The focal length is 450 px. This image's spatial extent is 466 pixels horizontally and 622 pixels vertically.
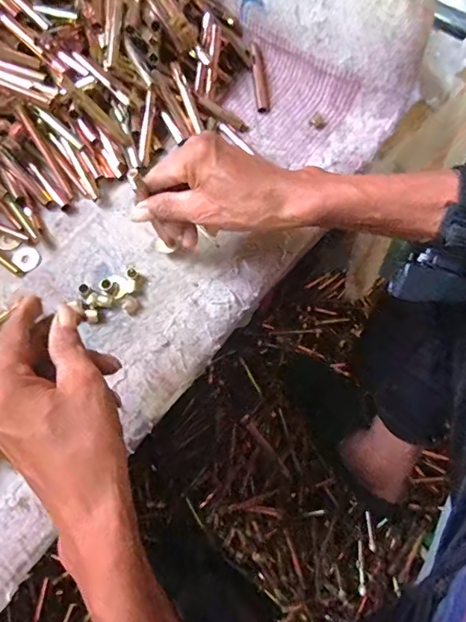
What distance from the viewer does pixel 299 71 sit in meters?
0.505

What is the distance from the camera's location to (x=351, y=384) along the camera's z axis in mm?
829

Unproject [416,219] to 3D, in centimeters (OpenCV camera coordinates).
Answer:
(13.1, -6.7, 32.8)

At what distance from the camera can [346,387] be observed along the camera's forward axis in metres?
0.828

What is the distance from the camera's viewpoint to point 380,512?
75.4 cm

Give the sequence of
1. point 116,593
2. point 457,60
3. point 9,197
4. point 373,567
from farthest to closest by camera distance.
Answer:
point 373,567 → point 457,60 → point 9,197 → point 116,593

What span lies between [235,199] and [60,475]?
0.716ft

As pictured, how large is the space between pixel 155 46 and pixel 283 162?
0.177 meters

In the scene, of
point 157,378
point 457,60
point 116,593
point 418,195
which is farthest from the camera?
point 457,60

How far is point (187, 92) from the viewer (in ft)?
1.575

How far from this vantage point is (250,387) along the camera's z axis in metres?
0.772

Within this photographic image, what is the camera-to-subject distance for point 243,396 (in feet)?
2.486

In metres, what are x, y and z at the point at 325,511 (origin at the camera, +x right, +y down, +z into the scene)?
(0.146, 0.314, 0.737)

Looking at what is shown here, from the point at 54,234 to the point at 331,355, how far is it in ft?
1.856

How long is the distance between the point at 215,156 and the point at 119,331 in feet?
0.609

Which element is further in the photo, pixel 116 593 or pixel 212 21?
pixel 212 21

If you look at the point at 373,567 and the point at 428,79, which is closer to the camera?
the point at 428,79

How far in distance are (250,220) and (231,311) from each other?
10.6 cm

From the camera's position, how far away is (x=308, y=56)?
19.04 inches

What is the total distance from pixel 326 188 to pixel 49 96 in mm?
301

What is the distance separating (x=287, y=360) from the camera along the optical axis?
83.0cm

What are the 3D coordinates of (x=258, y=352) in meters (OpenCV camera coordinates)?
(0.045, 0.073, 0.817)

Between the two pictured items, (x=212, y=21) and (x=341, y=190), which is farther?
(x=212, y=21)
